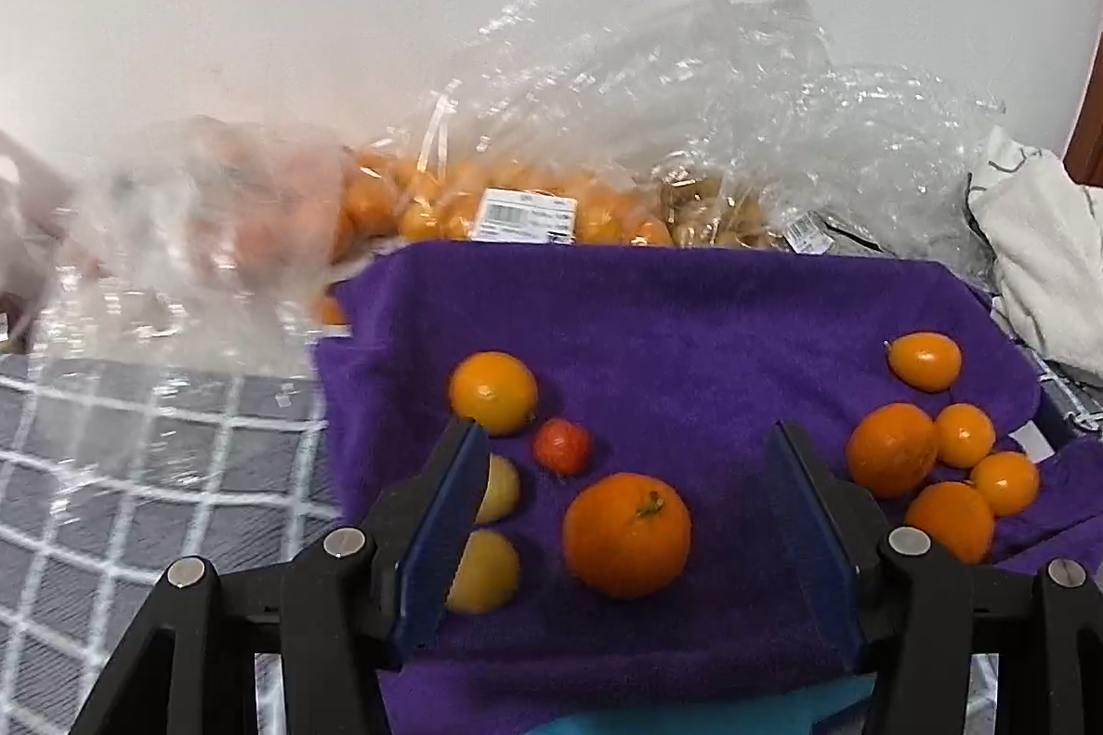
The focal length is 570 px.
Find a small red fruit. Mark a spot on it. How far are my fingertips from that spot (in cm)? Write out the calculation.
Where the fingertips would meet: pixel (625, 431), depth ≈ 13.1 cm
Small red fruit: pixel (562, 445), depth ≈ 20.6 cm
Ahead = object depth − fingertip depth = 20.6 − 13.1 = 7.5 cm
Right of the fingertips ≈ -2.3 cm
Down from the fingertips ≈ 2.6 cm
Total distance = √(ahead² + right² + down²) = √(7.5² + (-2.3)² + 2.6²) = 8.3 cm
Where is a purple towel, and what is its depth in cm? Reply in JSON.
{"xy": [711, 308], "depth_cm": 30.6}
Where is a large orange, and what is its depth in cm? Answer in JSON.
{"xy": [627, 533], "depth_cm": 16.3}
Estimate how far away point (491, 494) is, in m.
0.185
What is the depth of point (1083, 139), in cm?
50.7
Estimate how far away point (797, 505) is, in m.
0.090
